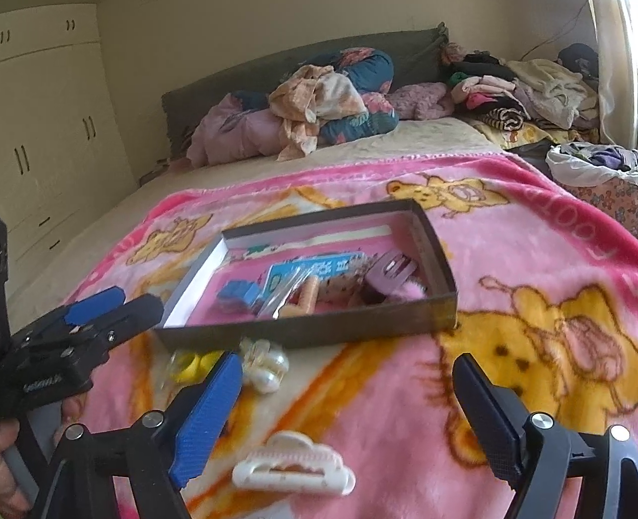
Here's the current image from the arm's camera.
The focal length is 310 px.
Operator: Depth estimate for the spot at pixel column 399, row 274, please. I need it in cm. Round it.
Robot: 28 cm.
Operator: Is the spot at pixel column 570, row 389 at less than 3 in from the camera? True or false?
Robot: False.
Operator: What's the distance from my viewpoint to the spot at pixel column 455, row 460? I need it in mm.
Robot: 149 mm.
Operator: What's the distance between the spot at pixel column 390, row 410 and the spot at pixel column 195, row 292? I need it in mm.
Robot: 290 mm.
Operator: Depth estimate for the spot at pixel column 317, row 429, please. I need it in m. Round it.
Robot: 0.20 m.
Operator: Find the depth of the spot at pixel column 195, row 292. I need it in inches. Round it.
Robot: 15 in.
